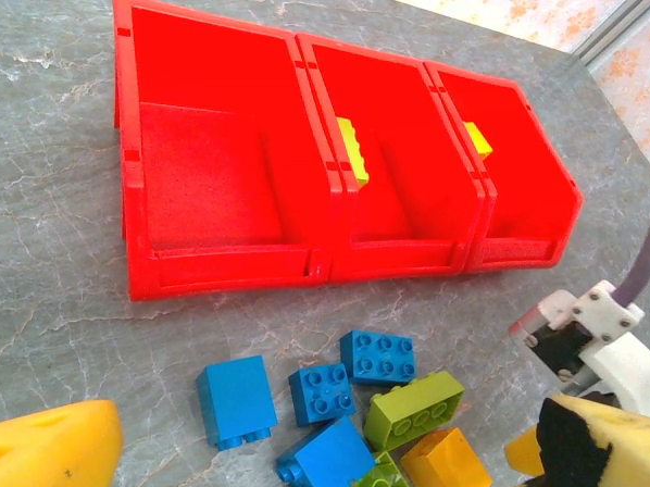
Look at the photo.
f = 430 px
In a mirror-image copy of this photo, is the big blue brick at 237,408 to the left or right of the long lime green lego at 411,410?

right

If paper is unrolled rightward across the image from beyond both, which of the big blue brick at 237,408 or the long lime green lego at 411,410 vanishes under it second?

the long lime green lego

